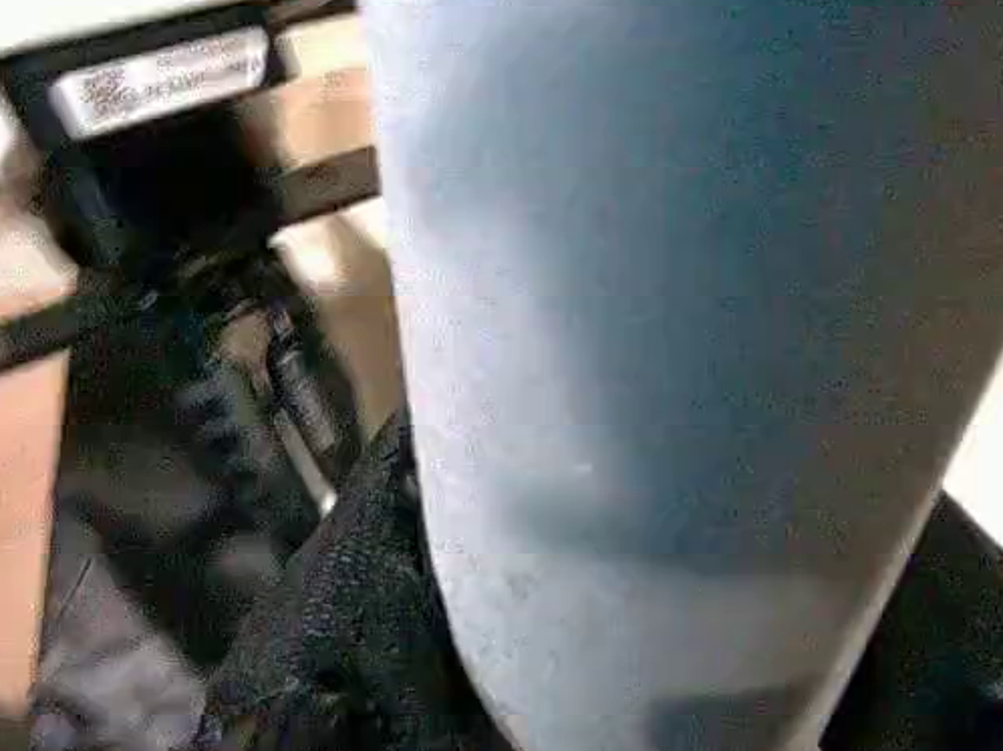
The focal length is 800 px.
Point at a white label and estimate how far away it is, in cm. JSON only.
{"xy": [109, 97], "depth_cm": 15.3}
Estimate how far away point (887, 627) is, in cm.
7.5
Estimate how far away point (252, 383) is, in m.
0.208
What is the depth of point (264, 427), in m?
0.205
